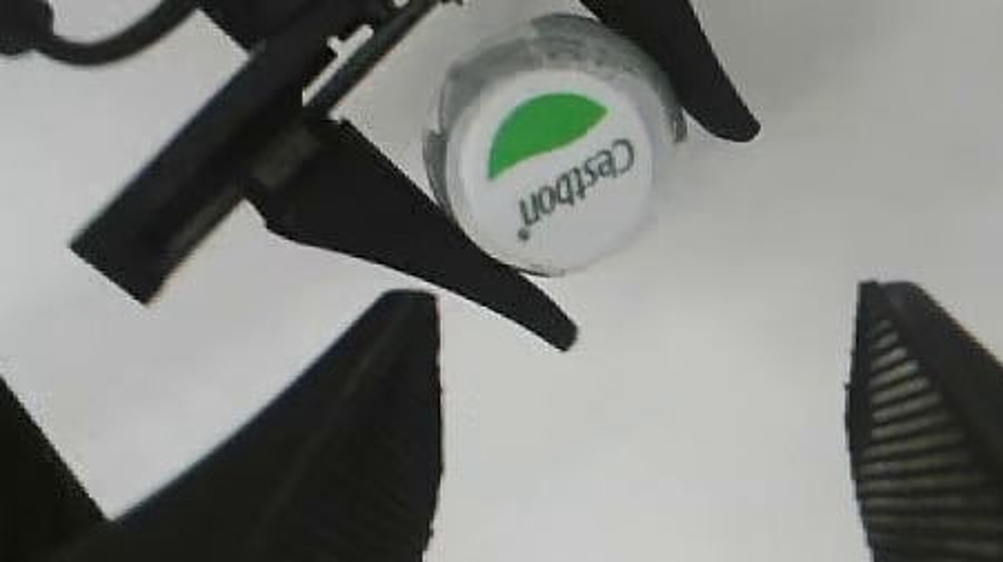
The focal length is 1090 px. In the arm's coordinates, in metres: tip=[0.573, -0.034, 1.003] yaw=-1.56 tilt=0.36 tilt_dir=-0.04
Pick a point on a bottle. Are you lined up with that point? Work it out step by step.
Bottle: at (557, 132)
Spot straight below the gripper: (627, 167)
Error right in the picture ≈ -0.014 m
Error up in the picture ≈ 0.023 m
Picture right, in the arm's axes = (cos(yaw), sin(yaw)) = (cos(-1.56), sin(-1.56)) = (0.011, -1.000)
Picture up, in the arm's axes = (-sin(yaw), cos(yaw)) = (1.000, 0.011)
Move = error right × picture right + error up × picture up = -0.014 × (0.011, -1.000) + 0.023 × (1.000, 0.011) = (0.023, 0.014) m
Goal = tip + move = (0.573, -0.034) + (0.023, 0.014) = (0.596, -0.020) m
Length of the move = √(0.023² + 0.014²) = 0.027 m
Lined up (within 0.02 m)? 0.027 ≥ 0.02, so no
